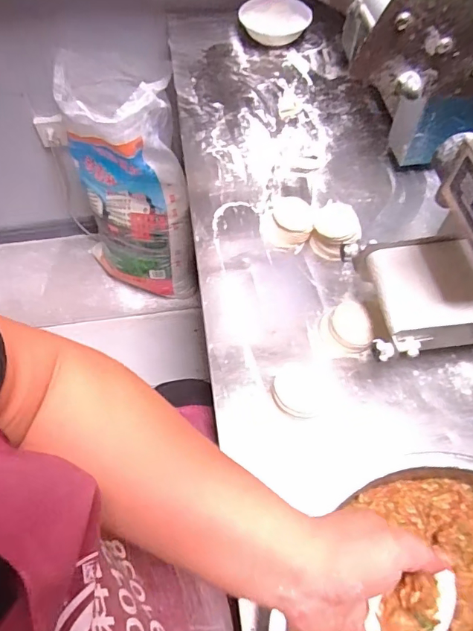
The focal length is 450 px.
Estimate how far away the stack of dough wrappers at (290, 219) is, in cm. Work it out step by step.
Edge pixels: (260, 223), (313, 223)
Physical size ≈ 9.2 cm
Size in pixels = 313 − 260 = 53 px
Distance = focal length × physical size ÷ size in pixels = 450 × 9.2 ÷ 53 = 78.1 cm
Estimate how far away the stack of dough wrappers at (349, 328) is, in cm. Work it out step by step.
Edge pixels: (347, 298), (347, 356)
Physical size ≈ 8.6 cm
Size in pixels = 356 − 298 = 58 px
Distance = focal length × physical size ÷ size in pixels = 450 × 8.6 ÷ 58 = 66.7 cm
